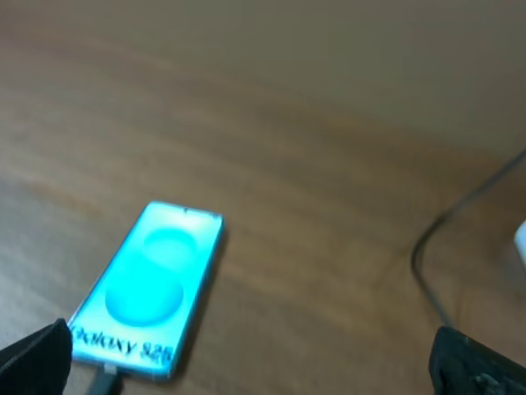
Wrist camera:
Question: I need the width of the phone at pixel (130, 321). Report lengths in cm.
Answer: My estimate is 6.8 centimetres.

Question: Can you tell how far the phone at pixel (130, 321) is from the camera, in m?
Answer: Its depth is about 0.230 metres.

